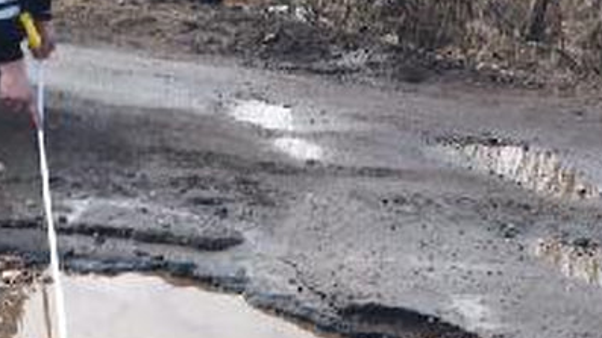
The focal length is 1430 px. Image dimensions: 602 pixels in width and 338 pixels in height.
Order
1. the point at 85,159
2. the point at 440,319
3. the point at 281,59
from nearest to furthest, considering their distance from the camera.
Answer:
1. the point at 440,319
2. the point at 85,159
3. the point at 281,59

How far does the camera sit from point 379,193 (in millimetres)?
5546

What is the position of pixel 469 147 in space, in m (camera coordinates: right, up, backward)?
(0.73, 0.09, -6.30)

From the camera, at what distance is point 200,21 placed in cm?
775

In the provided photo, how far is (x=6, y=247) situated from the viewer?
4.63m

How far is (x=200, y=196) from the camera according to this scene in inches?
207

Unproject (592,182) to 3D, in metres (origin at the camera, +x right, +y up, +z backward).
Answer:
(1.20, -0.06, -6.03)

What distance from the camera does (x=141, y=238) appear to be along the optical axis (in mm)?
4853

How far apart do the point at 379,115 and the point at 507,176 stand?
2.60 ft

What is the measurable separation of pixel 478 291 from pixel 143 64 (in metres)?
2.57

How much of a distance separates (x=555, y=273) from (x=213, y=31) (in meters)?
3.12

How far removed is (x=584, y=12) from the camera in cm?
848

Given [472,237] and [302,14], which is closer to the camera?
[472,237]

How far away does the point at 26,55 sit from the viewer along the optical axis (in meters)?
5.98

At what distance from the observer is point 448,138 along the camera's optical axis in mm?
6359

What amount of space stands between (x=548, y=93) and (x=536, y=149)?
1017 mm

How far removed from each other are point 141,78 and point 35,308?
2.36 metres

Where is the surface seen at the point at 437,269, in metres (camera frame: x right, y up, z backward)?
(0.46, -0.34, -4.93)

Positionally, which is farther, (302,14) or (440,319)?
(302,14)

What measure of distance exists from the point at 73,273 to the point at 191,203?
2.33 ft

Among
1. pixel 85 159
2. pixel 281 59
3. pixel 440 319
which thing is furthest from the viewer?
pixel 281 59

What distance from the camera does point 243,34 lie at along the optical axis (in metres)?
7.61
